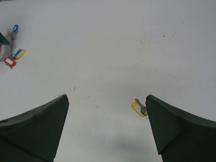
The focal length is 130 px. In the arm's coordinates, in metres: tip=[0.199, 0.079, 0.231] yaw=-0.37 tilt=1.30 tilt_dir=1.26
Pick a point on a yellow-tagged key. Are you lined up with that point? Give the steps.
Yellow-tagged key: pixel (139, 108)
Where the gripper would land if it went straight down: (124, 120)
Error right in the image ≈ 0.040 m
Error up in the image ≈ 0.033 m
Image right, in the arm's axes = (cos(yaw), sin(yaw)) = (cos(-0.37), sin(-0.37)) = (0.932, -0.362)
Image up, in the arm's axes = (-sin(yaw), cos(yaw)) = (0.362, 0.932)
Move = error right · image right + error up · image up = 0.040 · (0.932, -0.362) + 0.033 · (0.362, 0.932) = (0.049, 0.016) m
Target = tip + move = (0.199, 0.079) + (0.049, 0.016) = (0.248, 0.095) m
Distance to move = √(0.049² + 0.016²) = 0.052 m
Lined up (within 0.02 m)? 0.052 ≥ 0.02, so no
